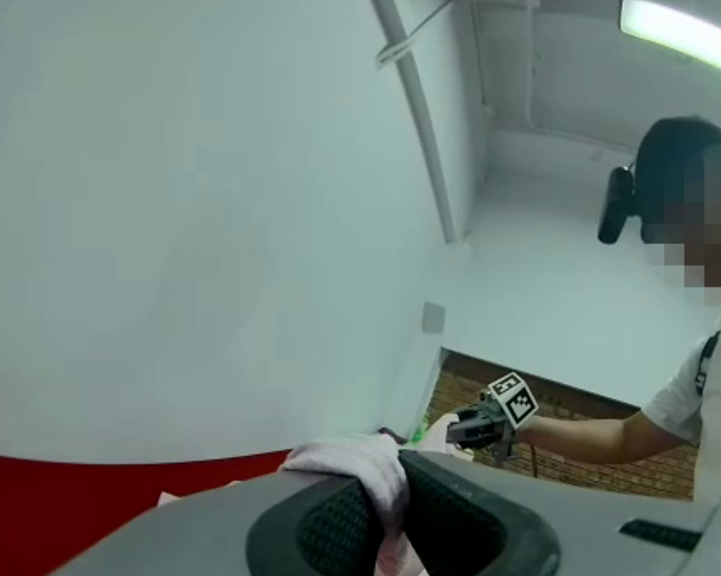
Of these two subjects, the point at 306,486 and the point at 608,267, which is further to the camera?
the point at 608,267

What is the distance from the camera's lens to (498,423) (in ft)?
1.199

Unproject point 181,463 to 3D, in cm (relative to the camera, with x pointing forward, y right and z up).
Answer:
(40.5, -39.8, -35.4)

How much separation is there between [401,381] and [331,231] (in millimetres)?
1125

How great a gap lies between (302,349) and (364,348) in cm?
37.3

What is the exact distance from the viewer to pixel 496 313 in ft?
4.908

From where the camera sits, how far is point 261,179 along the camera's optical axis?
51.1 cm

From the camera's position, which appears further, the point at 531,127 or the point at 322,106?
the point at 531,127

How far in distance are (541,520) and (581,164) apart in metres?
2.410

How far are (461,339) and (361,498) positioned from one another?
1607 millimetres

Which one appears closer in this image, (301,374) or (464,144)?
(301,374)

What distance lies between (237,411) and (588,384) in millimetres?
1780

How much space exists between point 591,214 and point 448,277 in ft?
4.344

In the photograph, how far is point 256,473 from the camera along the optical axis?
50.2 cm

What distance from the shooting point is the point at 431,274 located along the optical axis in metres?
1.560

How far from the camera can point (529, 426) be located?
0.373m

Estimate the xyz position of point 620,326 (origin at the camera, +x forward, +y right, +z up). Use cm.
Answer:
(112.6, 165.8, -18.0)

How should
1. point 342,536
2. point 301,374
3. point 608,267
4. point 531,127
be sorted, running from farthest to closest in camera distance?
point 531,127
point 608,267
point 301,374
point 342,536

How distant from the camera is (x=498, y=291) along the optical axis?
155.2 centimetres

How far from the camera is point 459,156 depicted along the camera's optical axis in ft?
4.414

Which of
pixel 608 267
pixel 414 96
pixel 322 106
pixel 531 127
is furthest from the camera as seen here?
pixel 531 127

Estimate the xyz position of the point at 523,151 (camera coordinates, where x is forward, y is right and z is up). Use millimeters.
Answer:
(1693, 1247, 1143)

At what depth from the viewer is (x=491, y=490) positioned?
56 millimetres
